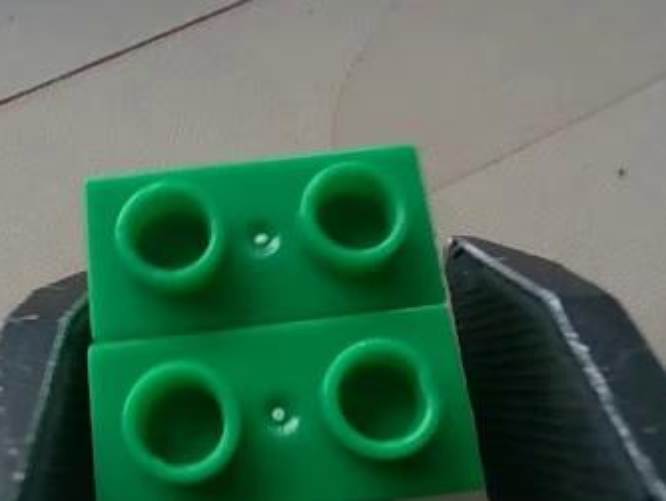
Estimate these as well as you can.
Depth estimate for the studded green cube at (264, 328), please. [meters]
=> 0.080 m
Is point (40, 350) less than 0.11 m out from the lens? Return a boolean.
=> true
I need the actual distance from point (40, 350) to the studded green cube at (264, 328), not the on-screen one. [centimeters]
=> 2.2 cm
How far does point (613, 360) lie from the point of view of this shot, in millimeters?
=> 74 mm
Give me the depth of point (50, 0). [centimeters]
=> 13.3 cm
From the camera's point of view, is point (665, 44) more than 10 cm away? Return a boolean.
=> true
